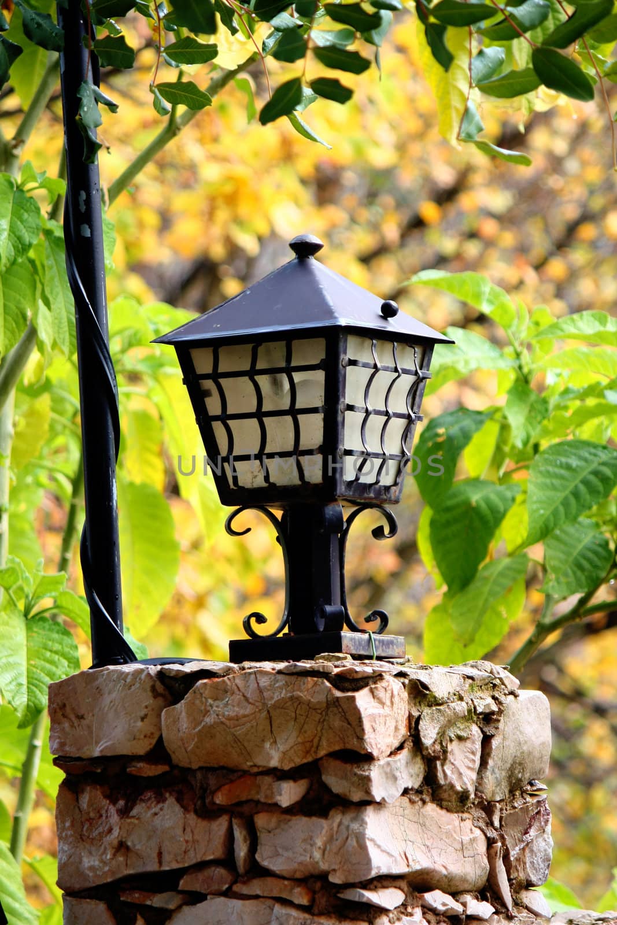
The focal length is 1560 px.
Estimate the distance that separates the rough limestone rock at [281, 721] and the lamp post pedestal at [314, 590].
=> 0.19 m.
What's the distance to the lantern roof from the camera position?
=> 1.88 m.
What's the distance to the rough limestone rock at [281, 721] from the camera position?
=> 1.75 m.
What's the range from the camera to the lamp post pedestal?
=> 1.88 m.
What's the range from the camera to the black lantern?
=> 1.86 m.
